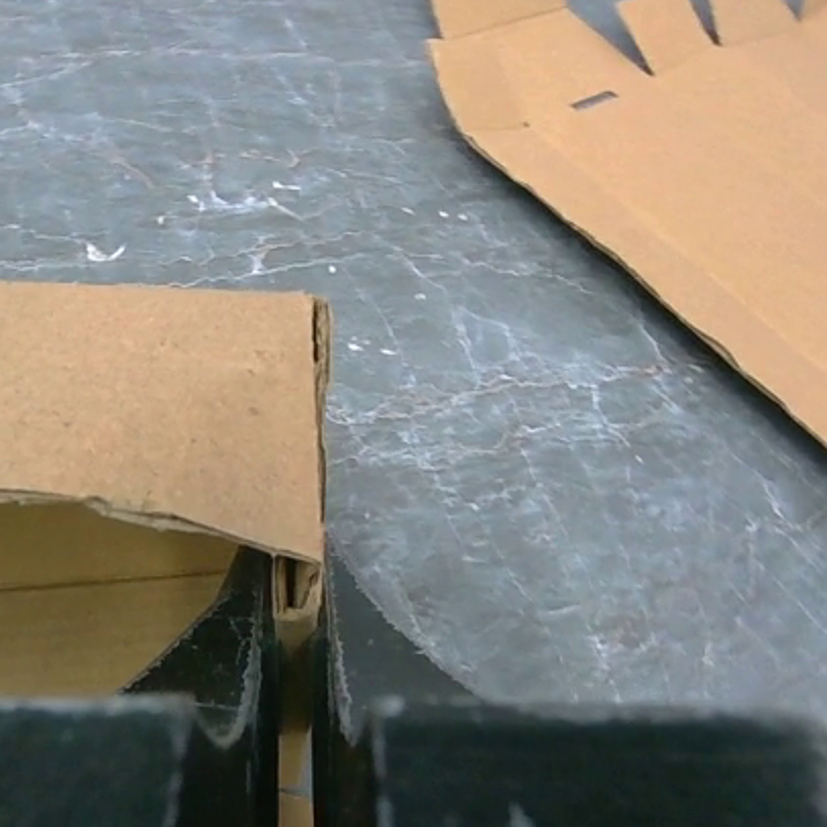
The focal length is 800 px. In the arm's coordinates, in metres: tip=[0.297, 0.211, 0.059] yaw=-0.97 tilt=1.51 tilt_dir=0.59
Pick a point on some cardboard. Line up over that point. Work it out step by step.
Cardboard: at (768, 174)
Where the gripper would land: (294, 557)
Offset right in the image: about 0.215 m
Offset up in the image: about 0.224 m
Image right, in the arm's axes = (cos(yaw), sin(yaw)) = (cos(-0.97), sin(-0.97)) = (0.565, -0.825)
Image up, in the arm's axes = (-sin(yaw), cos(yaw)) = (0.825, 0.565)
Move = offset right * image right + offset up * image up = 0.215 * (0.565, -0.825) + 0.224 * (0.825, 0.565) = (0.306, -0.051) m
Goal = tip + move = (0.297, 0.211) + (0.306, -0.051) = (0.603, 0.160) m
Distance to move = sqrt(0.306^2 + (-0.051)^2) = 0.310 m
Lined up before the move (within 0.02 m)? 0.310 >= 0.02, so no
